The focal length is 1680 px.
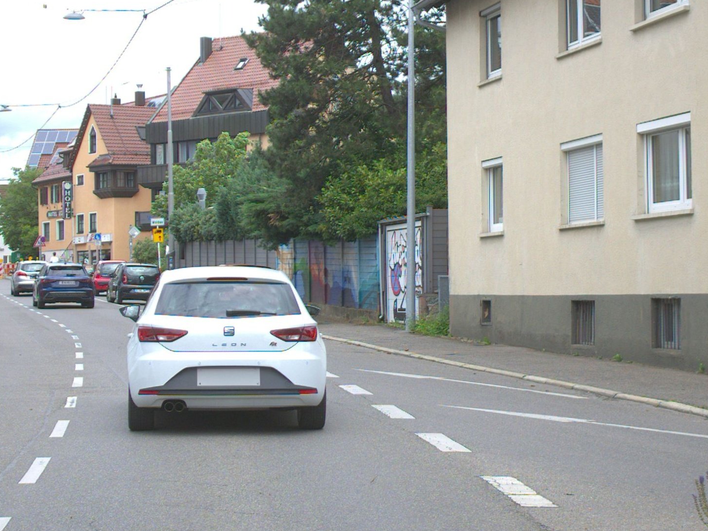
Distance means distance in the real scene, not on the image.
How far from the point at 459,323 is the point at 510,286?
351 centimetres

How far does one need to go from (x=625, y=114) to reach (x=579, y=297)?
3429 millimetres

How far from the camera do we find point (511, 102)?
3105 centimetres

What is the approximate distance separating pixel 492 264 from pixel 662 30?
27.4 feet

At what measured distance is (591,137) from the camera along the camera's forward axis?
2742 centimetres

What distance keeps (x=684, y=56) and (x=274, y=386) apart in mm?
12276

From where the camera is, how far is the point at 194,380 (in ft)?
44.6

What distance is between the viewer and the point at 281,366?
13714 mm

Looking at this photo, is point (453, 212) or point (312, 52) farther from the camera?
point (312, 52)

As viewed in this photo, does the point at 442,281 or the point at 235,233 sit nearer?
the point at 442,281

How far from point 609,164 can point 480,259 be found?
6210 millimetres

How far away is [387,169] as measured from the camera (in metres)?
40.8

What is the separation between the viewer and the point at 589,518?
9992 millimetres

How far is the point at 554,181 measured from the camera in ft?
94.8

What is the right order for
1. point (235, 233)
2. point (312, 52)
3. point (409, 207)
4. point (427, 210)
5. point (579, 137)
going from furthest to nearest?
point (235, 233) > point (312, 52) > point (409, 207) > point (427, 210) > point (579, 137)

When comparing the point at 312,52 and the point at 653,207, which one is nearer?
the point at 653,207

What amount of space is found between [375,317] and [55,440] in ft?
86.7

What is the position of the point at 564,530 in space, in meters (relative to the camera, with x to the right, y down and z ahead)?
(1.19, 1.49, 9.52)

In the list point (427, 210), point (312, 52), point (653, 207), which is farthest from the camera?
point (312, 52)

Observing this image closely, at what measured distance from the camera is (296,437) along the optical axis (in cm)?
1437

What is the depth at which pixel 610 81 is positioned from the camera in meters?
26.5

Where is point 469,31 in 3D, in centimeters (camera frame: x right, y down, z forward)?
(229, -459, 3326)

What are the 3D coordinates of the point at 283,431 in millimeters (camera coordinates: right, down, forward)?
(-626, 1471, 14983)
